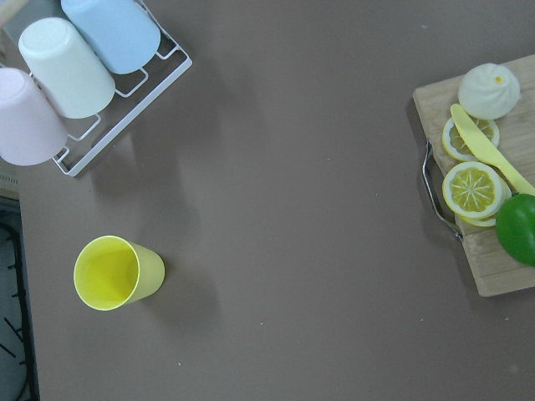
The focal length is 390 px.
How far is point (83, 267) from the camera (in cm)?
41.0
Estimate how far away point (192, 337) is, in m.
0.457
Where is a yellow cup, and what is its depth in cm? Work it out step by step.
Pixel: (118, 271)
Opposite edges: (75, 284), (156, 254)
Size in the image = √((156 − 75)² + (284 − 254)²) = 86 px
Physical size ≈ 9.3 cm
Depth = focal length × physical size / size in the image = 390 × 9.3 / 86 = 42.2 cm
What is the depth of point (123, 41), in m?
0.411
